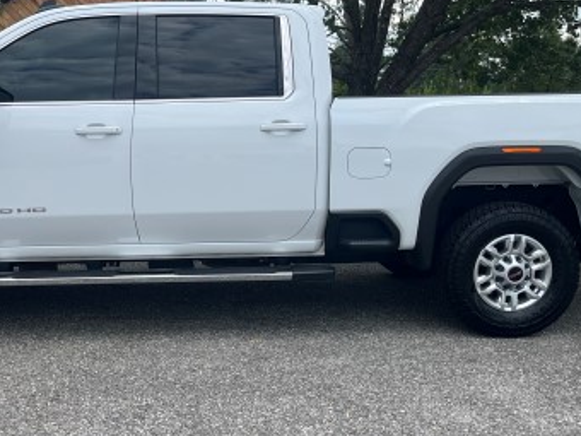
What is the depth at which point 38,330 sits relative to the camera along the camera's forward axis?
6.02 m

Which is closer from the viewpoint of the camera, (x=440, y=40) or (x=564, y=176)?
(x=564, y=176)

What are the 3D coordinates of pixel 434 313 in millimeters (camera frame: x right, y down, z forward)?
(1011, 677, 6781)

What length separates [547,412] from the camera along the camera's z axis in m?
4.67

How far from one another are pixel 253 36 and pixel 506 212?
192 cm

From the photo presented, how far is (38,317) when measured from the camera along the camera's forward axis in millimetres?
6389

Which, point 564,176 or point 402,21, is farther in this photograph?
point 402,21

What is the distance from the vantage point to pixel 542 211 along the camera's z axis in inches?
241

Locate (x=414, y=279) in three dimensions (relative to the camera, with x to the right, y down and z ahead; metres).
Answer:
(1.02, 0.51, 7.99)

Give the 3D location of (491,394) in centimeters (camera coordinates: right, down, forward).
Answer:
(102, 90, 494)

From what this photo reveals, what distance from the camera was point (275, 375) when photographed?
203 inches

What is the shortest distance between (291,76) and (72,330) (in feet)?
7.09

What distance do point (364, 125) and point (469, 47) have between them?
7364 millimetres

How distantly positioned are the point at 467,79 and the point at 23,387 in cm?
988

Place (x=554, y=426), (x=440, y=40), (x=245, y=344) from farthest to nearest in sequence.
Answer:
(x=440, y=40), (x=245, y=344), (x=554, y=426)

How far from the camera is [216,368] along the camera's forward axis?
17.3 ft

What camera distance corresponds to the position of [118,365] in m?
5.28

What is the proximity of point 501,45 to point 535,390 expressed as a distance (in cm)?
837

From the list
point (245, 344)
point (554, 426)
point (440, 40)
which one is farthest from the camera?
point (440, 40)

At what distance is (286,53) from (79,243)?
1.75 metres

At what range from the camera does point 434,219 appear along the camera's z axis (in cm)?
595

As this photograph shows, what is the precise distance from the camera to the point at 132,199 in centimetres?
566

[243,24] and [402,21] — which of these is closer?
[243,24]
